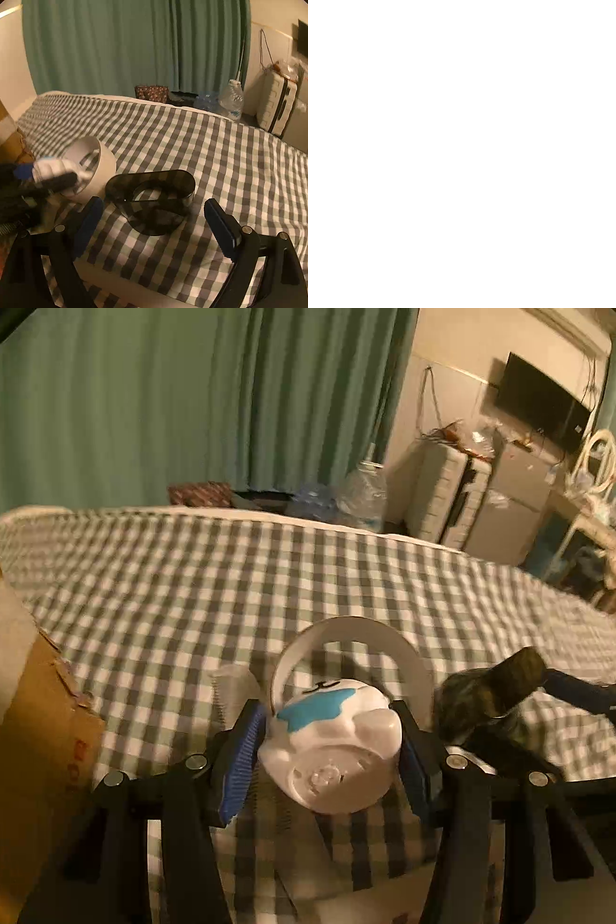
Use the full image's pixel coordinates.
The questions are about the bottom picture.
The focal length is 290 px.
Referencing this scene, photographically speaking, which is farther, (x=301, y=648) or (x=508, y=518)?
(x=508, y=518)

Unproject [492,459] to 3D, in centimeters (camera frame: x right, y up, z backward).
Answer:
(90.6, 81.0, -109.3)

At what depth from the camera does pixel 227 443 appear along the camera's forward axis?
145.6 cm

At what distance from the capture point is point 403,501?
1667mm

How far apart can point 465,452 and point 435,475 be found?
0.688ft

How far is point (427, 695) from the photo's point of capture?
14.3 centimetres

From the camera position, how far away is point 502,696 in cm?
12.3

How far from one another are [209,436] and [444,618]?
1516 mm

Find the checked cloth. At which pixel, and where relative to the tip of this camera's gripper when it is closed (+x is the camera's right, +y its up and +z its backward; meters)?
(251,574), offset (-0.050, 0.074, -0.091)

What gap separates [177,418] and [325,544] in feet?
3.737

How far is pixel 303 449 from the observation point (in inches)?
62.33

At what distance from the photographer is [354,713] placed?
92mm

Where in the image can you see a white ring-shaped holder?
(412,659)

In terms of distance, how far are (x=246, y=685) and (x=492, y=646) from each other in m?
0.185

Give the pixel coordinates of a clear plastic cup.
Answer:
[237, 687]

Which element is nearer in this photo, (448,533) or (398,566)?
(398,566)

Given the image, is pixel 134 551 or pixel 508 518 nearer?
pixel 134 551

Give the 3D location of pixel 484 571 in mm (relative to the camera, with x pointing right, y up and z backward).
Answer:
(176, 47, -253)

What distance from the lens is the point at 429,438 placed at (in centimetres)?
131.9

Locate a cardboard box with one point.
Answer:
(29, 725)

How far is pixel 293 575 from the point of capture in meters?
0.223
